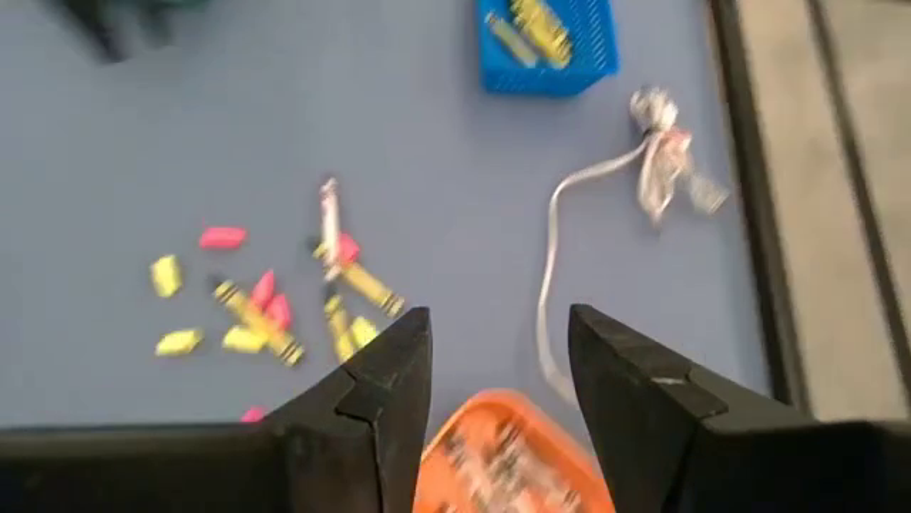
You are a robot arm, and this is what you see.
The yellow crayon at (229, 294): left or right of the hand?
left
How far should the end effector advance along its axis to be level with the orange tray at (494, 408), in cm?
18 centimetres
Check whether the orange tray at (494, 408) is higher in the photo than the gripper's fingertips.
no
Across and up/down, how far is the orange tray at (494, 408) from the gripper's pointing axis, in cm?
right: 2 centimetres and down: 17 centimetres
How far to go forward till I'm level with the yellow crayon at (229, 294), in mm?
205 millimetres
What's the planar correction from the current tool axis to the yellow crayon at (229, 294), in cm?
left: 17 centimetres and down: 9 centimetres
